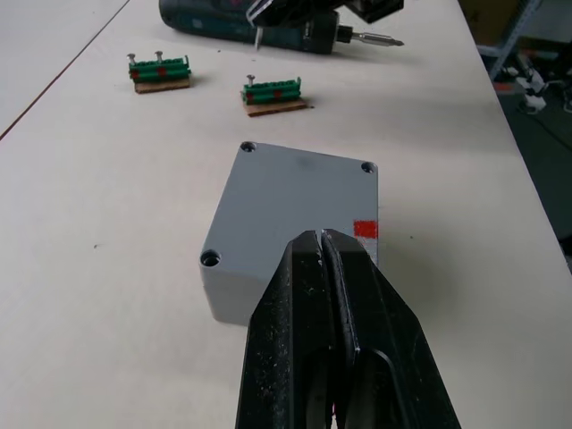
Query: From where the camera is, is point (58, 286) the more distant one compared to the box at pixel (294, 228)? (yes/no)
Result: Yes.
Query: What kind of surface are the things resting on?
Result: A pale tabletop
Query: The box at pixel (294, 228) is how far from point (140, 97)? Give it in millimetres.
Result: They're about 203 millimeters apart.
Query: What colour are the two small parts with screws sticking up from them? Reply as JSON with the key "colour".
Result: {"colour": "green"}
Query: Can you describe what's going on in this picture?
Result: A black gripper reaches in from the bottom of the view towards a grey box with a small red patch near one corner. Behind the box are two small green parts with screws, and farther back lies what looks like a screwdriver with a dark handle. They all sit on a light work surface, with a darker, cluttered area off to the right.
